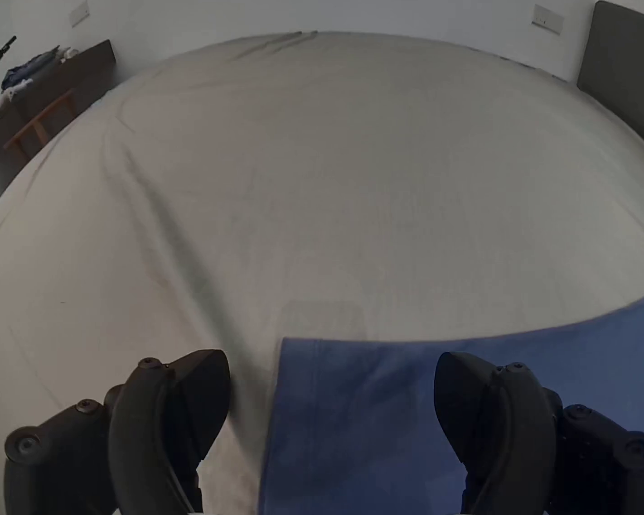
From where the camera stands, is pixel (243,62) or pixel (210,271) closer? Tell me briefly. Pretty sure it's pixel (210,271).
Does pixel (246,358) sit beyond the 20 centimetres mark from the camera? No
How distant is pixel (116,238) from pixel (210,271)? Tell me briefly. That's roughly 10.9 centimetres.
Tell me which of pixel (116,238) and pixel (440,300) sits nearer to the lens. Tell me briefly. Going with pixel (440,300).
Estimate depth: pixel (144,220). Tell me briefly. Depth: 18.3 centimetres.
